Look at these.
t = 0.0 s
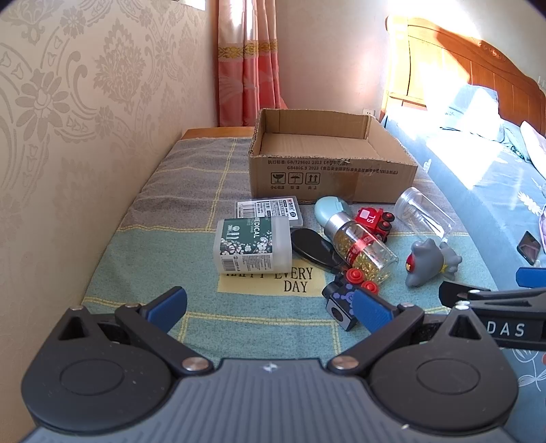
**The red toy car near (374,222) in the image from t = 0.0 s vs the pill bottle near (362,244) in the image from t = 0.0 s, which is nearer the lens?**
the pill bottle

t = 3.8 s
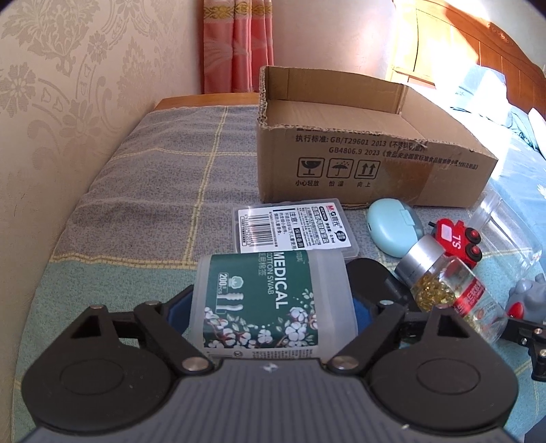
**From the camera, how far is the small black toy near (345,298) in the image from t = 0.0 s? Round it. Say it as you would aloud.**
twenty-three centimetres

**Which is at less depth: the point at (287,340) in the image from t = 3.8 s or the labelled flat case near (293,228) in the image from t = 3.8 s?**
the point at (287,340) in the image from t = 3.8 s

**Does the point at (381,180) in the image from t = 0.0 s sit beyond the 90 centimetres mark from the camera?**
no

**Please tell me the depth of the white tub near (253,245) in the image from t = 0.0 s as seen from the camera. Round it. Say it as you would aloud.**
twenty-six centimetres

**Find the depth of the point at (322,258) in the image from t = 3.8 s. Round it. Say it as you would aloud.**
fourteen centimetres

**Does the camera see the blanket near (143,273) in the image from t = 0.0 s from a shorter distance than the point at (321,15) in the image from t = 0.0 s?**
yes

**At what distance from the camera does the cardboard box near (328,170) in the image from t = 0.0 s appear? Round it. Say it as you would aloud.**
thirty-four centimetres

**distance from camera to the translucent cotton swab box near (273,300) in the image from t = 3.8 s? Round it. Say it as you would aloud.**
twelve centimetres

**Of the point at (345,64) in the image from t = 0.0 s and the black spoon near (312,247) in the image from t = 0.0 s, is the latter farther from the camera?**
no

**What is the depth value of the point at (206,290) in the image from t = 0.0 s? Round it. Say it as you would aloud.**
twenty-seven centimetres

